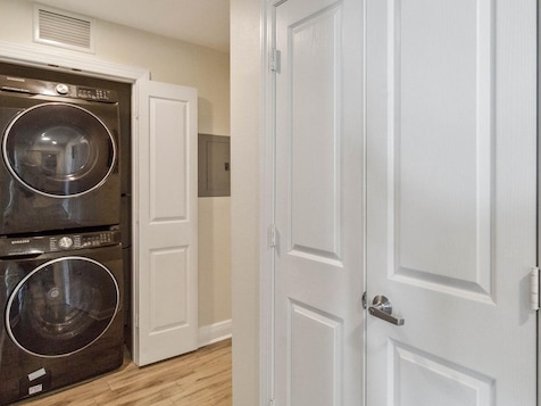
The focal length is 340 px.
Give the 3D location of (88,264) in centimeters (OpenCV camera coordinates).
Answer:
(-128, 43, 244)

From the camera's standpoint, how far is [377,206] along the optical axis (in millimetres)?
1063

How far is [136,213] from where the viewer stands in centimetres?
267

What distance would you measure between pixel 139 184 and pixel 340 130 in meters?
1.92

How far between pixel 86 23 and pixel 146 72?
0.49 m

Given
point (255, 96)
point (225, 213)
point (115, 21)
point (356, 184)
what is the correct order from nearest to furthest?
point (356, 184)
point (255, 96)
point (115, 21)
point (225, 213)

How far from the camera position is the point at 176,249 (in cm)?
280

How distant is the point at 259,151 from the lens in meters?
1.56

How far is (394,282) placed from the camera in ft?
3.36

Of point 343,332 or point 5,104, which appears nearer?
point 343,332

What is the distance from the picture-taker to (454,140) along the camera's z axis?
87 cm

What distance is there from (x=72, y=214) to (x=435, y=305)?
2358 mm

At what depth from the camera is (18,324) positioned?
2216 millimetres

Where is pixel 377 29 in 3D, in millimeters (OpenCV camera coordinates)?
(342, -552, 1043)

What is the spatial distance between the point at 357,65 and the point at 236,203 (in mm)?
916

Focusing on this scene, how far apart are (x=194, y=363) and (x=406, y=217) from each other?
2382 mm

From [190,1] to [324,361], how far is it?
7.51 feet

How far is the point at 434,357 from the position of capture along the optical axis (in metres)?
0.94

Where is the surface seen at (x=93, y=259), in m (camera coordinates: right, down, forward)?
(-1.26, 0.40, 2.47)

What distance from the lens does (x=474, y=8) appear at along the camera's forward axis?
820 millimetres

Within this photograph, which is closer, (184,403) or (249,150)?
(249,150)

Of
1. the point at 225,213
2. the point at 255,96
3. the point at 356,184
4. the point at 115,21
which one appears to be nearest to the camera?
the point at 356,184

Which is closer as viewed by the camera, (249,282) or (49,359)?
(249,282)
